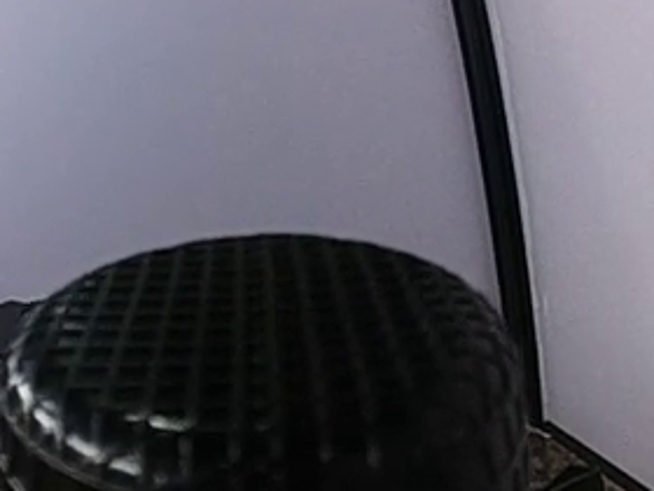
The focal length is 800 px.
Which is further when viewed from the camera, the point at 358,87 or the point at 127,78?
the point at 358,87

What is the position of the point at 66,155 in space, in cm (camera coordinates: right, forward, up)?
(-26.6, 78.8, 9.2)

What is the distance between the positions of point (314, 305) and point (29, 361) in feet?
0.080

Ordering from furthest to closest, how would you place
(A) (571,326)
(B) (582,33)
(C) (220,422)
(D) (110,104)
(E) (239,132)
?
(A) (571,326) > (E) (239,132) > (D) (110,104) > (B) (582,33) > (C) (220,422)

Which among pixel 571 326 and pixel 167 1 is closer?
pixel 167 1

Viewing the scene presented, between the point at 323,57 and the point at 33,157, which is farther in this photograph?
the point at 323,57

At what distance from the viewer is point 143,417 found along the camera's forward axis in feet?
0.177

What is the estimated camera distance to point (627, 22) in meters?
0.679

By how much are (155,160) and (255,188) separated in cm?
11.4

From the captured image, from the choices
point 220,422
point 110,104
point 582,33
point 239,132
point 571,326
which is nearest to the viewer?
point 220,422

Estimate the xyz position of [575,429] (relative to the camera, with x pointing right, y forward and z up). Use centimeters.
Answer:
(31.2, 95.3, -22.8)

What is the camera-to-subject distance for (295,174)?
879 mm

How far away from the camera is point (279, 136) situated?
864mm

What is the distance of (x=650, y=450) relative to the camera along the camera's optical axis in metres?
0.811

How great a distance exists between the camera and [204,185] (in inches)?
33.27

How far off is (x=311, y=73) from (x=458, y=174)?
8.68 inches

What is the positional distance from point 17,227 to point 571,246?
600 mm

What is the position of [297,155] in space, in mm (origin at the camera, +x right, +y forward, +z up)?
(-32, 874, 98)

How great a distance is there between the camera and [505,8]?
86.1 centimetres

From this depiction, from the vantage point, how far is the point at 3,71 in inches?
29.44

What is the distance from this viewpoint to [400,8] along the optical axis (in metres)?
0.884

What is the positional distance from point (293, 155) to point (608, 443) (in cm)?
49.8

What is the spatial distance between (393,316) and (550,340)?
0.954m
